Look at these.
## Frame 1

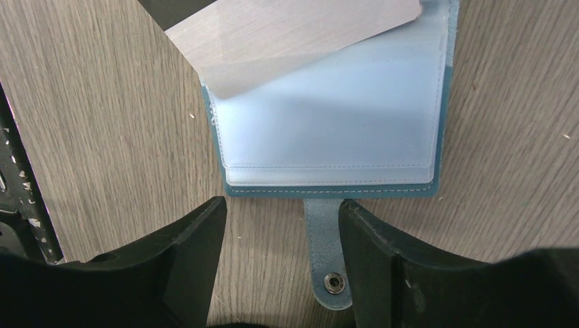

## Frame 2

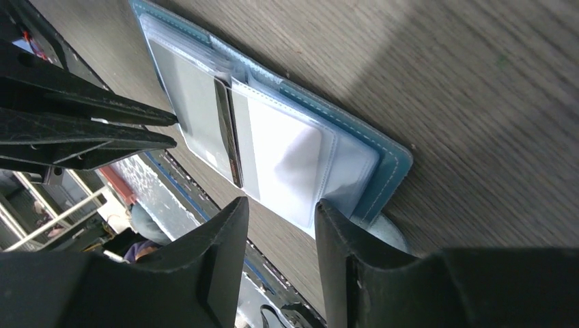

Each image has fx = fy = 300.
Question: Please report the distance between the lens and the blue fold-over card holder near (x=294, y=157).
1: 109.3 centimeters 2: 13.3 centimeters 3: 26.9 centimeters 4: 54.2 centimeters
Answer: 2

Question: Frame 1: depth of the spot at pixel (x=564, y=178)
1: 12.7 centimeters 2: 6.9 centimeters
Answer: 1

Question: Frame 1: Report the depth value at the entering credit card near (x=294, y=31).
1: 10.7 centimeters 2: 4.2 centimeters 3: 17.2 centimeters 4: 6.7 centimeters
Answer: 1

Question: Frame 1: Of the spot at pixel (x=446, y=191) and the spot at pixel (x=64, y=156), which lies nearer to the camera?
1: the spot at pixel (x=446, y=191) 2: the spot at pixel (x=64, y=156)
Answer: 1

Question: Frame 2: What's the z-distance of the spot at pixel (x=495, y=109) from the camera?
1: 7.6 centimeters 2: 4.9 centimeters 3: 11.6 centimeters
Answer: 1

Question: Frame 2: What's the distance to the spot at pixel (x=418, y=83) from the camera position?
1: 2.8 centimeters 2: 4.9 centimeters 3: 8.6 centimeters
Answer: 3

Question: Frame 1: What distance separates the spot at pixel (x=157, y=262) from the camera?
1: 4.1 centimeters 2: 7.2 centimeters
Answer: 2

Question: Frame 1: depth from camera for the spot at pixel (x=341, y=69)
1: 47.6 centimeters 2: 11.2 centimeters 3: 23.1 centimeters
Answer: 2

